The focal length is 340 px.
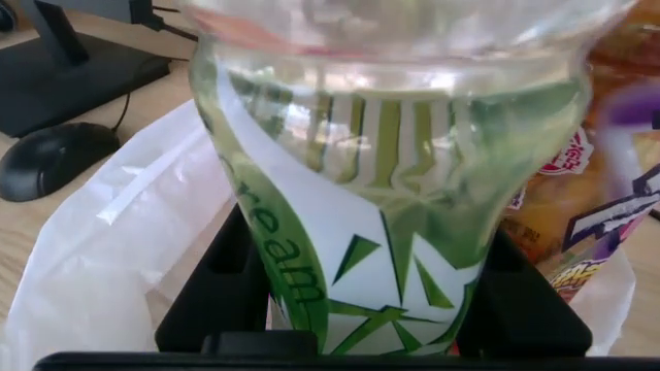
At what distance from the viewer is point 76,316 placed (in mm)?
148

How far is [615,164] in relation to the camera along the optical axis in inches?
3.24

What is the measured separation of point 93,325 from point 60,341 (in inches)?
0.50

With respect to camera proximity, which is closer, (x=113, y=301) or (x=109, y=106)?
(x=113, y=301)

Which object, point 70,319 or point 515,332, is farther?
point 70,319

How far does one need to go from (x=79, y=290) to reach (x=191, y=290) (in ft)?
0.381

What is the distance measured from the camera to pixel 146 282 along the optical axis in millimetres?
175

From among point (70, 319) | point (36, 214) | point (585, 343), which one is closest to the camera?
point (585, 343)

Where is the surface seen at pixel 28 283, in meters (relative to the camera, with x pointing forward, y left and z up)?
(0.142, 0.127, -0.041)

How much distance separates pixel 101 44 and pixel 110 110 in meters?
0.167

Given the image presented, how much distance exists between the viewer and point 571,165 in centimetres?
8.9

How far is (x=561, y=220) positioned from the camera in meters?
0.102

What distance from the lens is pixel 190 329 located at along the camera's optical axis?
0.067 metres

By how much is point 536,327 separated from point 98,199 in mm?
191

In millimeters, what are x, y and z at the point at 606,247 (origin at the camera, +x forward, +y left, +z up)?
(113, -95, -21)

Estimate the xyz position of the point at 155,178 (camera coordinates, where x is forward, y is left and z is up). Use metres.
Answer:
(0.182, 0.094, 0.005)

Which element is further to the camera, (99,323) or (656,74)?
(99,323)

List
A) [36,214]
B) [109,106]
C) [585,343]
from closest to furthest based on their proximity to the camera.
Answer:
1. [585,343]
2. [36,214]
3. [109,106]

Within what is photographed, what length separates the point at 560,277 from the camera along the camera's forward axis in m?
0.124

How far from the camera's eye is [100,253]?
6.38 inches

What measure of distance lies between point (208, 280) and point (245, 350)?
0.023 metres

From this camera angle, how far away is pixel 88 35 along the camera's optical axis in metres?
0.471

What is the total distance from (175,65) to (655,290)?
1.642 ft
